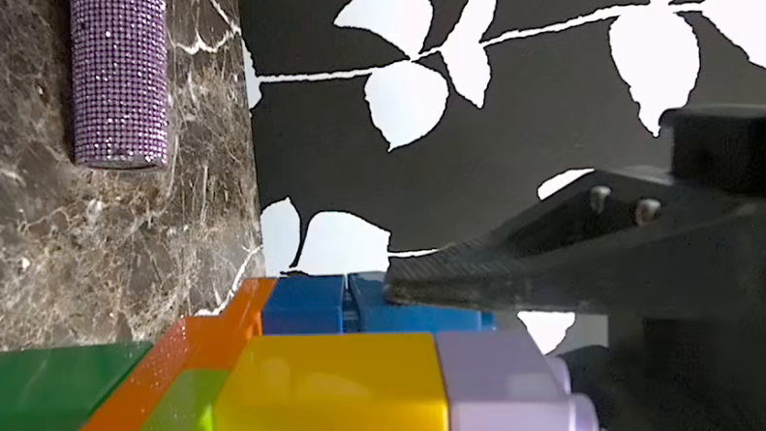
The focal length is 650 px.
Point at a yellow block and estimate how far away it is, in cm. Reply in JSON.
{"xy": [337, 400], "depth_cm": 10.5}
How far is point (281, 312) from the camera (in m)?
0.157
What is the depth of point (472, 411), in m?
0.101
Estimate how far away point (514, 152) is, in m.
0.625
